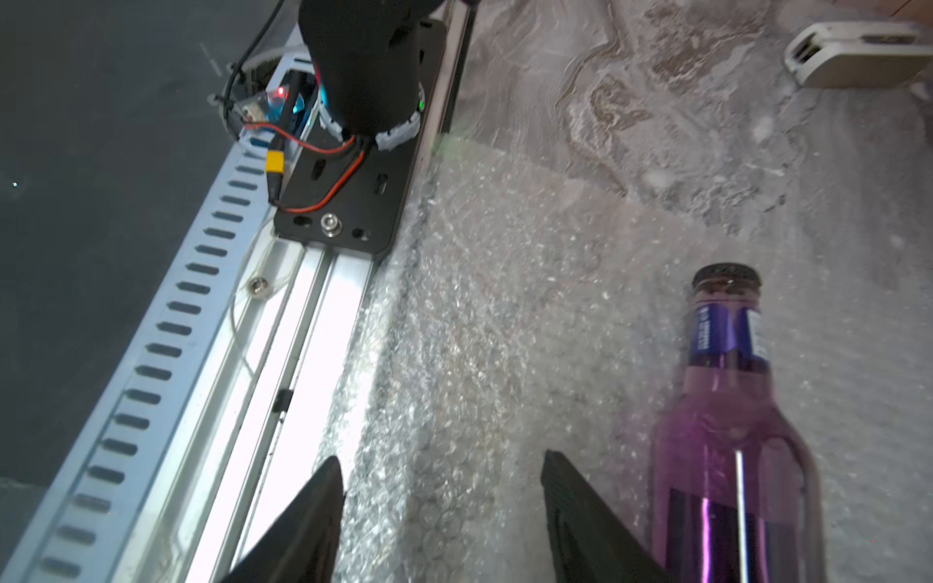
gripper to the flat bubble wrap sheet seen at (479,328): go left or go right? Answer: Right.
How much lateral travel brings the tool tip in line with the purple wine bottle seen at (727,454)? Answer: Right by 11.7 centimetres.
Along the approach vector, what's the offset from the TCP to the flat bubble wrap sheet seen at (479,328)? Answer: Around 9.3 centimetres.
Along the approach axis only, how far from the fingertips to the purple wine bottle seen at (727,454)? Answer: Around 3.2 centimetres.
